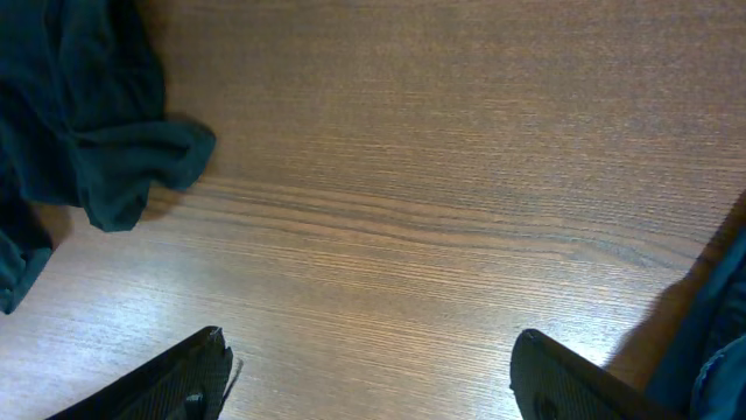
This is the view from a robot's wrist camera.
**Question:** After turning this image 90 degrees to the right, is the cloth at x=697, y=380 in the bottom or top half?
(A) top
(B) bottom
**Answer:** (B)

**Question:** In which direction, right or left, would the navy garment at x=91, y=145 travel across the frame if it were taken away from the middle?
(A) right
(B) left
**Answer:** (B)

